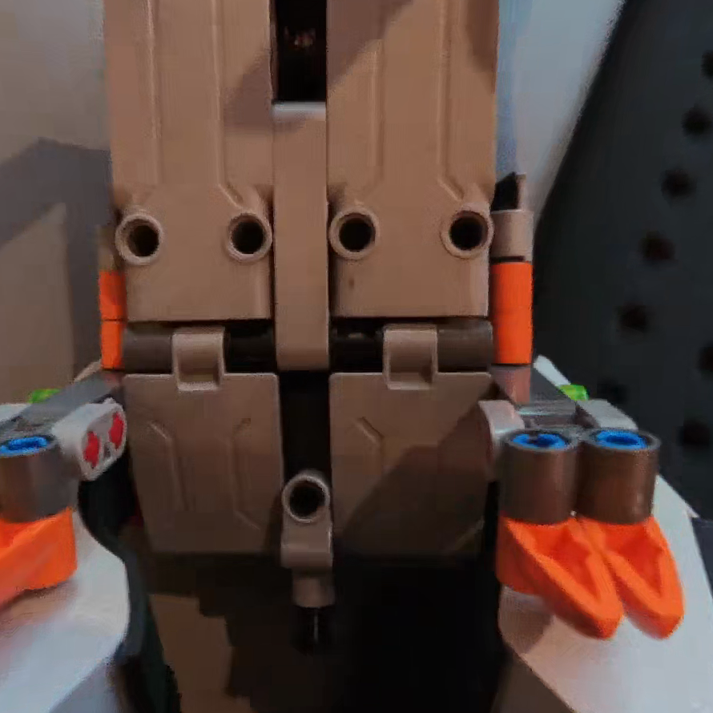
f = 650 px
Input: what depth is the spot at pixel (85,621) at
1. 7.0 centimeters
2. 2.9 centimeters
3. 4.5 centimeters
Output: 1
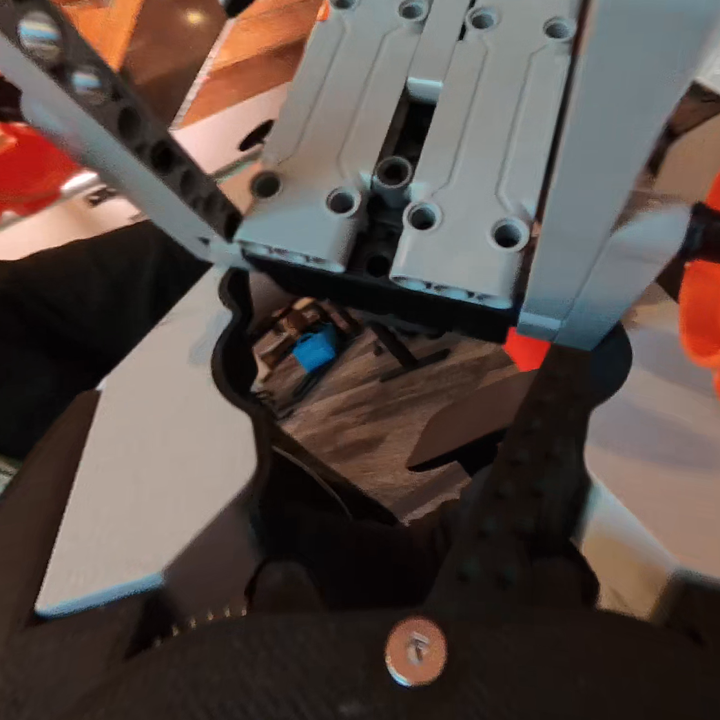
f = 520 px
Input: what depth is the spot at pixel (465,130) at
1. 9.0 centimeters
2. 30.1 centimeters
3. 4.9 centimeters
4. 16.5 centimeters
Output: 1
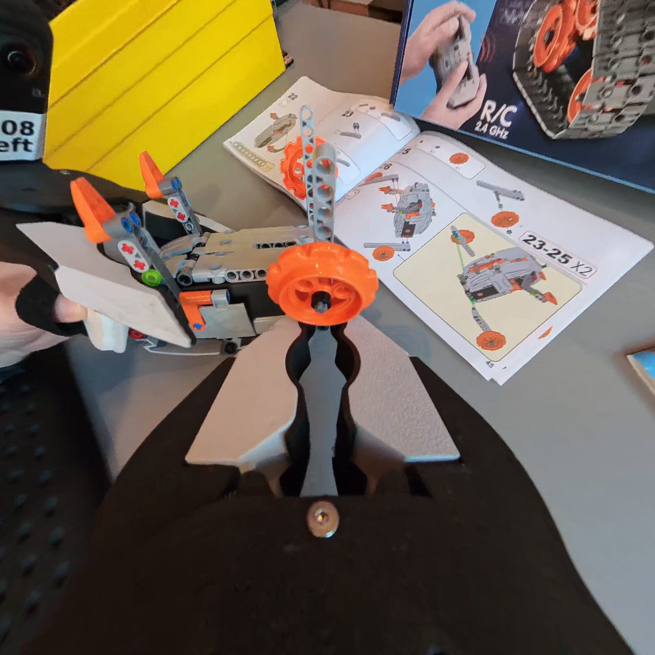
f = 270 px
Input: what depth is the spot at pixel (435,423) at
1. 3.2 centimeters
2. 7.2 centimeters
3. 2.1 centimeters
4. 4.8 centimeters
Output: 2
